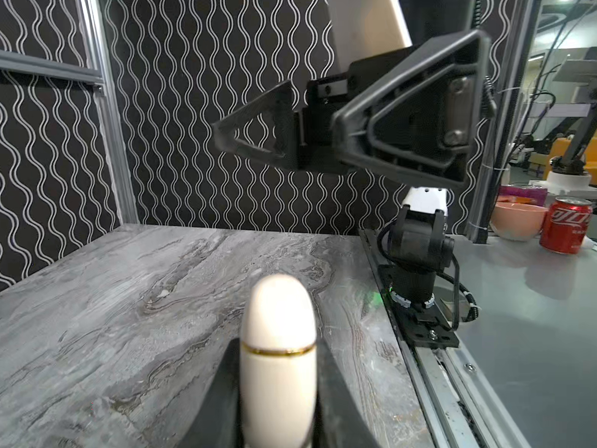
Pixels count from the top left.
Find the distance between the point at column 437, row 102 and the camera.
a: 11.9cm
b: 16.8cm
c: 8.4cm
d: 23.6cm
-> a
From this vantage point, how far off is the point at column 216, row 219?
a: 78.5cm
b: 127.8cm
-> a
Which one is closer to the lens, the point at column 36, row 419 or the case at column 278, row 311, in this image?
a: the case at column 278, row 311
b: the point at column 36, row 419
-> a
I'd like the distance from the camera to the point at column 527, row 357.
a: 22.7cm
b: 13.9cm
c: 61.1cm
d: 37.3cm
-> d
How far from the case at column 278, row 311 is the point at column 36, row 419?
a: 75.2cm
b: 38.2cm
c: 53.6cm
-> b
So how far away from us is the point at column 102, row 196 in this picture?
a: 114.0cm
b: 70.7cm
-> b
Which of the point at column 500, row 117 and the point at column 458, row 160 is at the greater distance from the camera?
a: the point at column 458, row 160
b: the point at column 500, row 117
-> b
